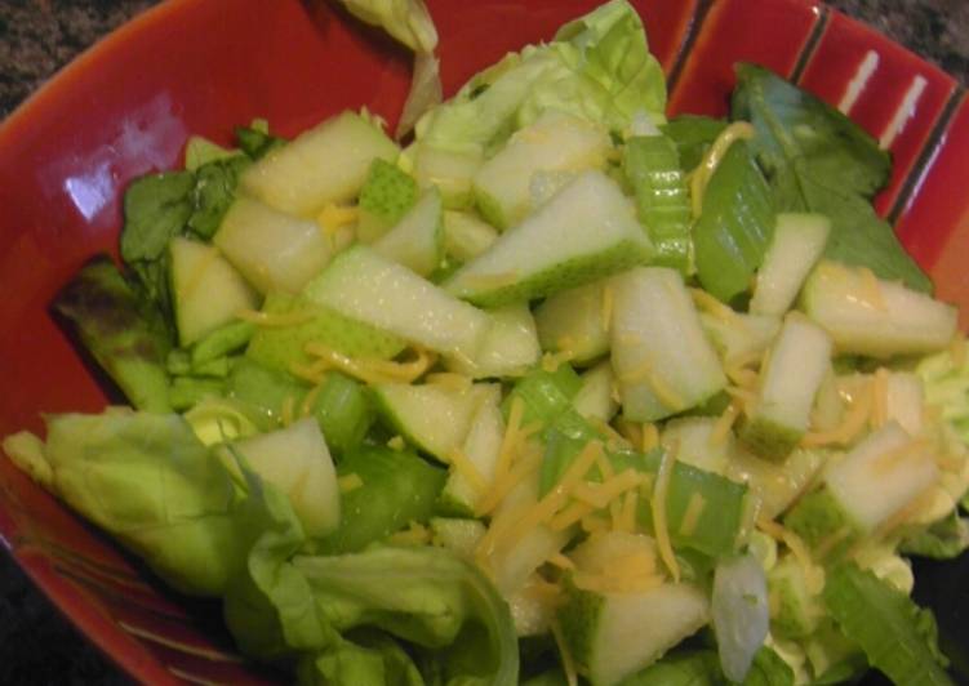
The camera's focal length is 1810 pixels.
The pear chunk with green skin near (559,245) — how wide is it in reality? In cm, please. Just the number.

1.7

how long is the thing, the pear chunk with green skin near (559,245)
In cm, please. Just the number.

3.9

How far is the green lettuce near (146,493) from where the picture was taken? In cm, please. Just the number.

32.5

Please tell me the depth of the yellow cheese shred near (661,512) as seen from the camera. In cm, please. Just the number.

33.7

